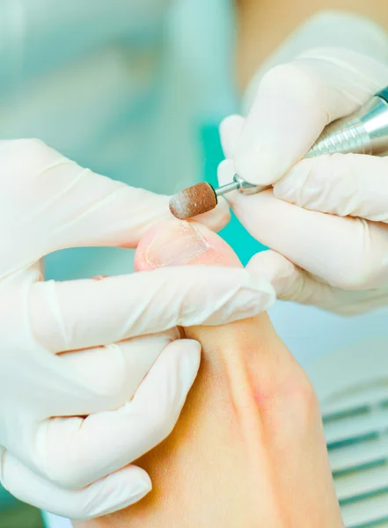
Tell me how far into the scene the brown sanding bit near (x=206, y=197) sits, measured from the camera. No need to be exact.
20 cm
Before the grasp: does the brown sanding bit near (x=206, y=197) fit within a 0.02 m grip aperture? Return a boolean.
True
